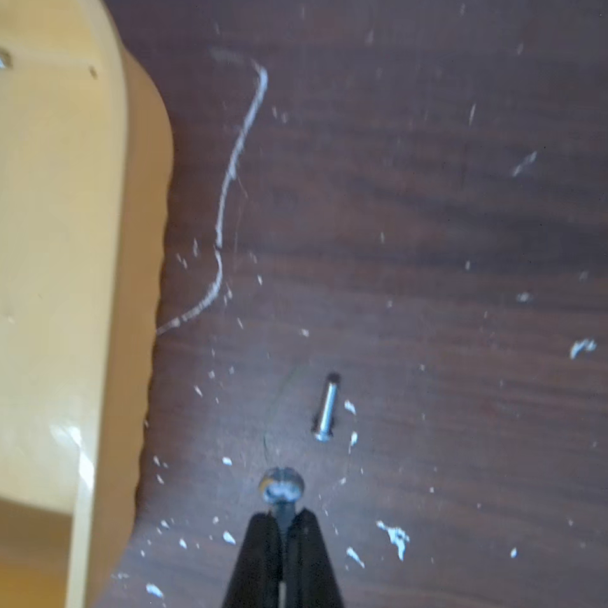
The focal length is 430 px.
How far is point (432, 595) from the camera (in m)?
0.189
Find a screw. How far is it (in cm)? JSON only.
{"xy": [321, 426], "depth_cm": 18.5}
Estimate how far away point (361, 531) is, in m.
0.189
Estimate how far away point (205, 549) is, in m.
0.200
